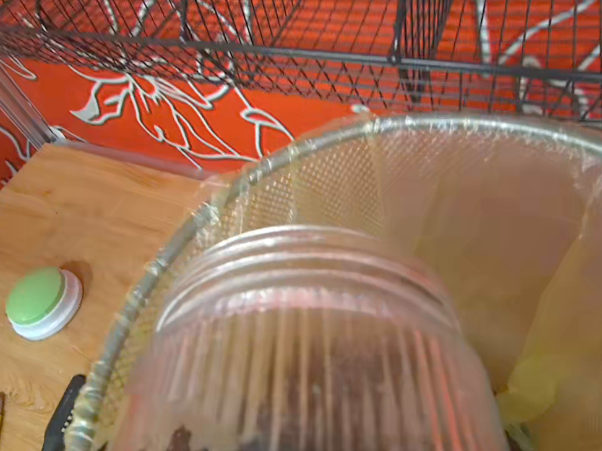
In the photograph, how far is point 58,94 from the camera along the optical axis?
2.229 feet

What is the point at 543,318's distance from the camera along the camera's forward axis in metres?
0.227

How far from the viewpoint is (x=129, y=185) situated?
25.70 inches

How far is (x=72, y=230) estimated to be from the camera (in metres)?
0.621

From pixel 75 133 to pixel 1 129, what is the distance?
0.118 meters

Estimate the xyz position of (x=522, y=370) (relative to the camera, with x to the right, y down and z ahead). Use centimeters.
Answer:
(14.2, 8.7, 26.4)

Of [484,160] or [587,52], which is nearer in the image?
[484,160]

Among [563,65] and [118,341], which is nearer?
[118,341]

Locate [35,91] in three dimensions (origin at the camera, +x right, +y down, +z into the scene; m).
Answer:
(-0.442, -0.209, 0.701)

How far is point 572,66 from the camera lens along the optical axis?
0.314 meters

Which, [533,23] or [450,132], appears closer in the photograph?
[450,132]

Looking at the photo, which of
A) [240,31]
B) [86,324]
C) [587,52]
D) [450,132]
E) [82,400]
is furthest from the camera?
[86,324]

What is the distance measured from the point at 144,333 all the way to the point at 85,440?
42mm

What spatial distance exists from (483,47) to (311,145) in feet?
0.698

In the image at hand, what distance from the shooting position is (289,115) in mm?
496

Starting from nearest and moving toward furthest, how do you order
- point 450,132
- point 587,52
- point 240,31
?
point 450,132
point 587,52
point 240,31

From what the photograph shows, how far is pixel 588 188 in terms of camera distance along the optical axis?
181 mm

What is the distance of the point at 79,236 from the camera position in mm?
611

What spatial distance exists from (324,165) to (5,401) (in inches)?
19.36

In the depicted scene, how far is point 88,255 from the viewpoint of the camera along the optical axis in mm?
587

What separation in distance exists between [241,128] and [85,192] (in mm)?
293

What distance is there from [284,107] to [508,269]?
0.323 metres

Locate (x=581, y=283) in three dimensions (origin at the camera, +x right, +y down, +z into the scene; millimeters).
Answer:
(134, 26, 195)
